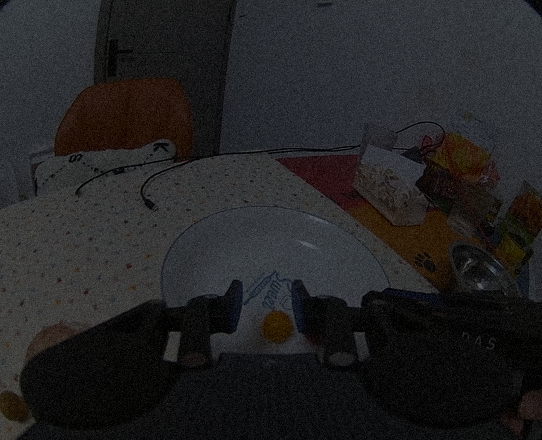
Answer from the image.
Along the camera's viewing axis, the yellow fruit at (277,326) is 18.5 centimeters out.
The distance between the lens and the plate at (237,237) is 27.7 centimeters.
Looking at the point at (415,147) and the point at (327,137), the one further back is the point at (327,137).
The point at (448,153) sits 54.5 centimeters from the camera.
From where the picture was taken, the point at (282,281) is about 25.1 centimeters away.
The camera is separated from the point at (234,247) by 27.1 centimeters.
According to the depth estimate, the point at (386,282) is 22.0 centimeters from the camera.
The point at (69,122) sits 55.5 centimeters from the camera.
